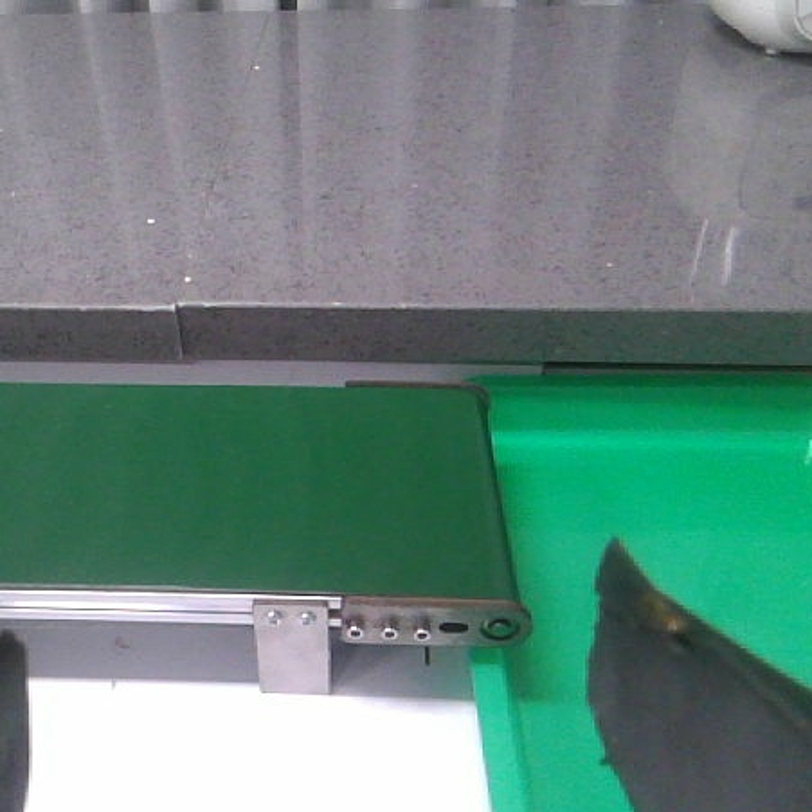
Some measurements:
> Gripper needs to go left or right to reach the green conveyor belt at (72,487)?
left
> Are my finger tips less than 200mm off from the silver rail bracket at (294,645)? (Y/N)
N
> What is the projected distance from the fingertips to the green conveyor belt at (72,487) along the approach direction, in mm? Roughly is fine.
approx. 304mm
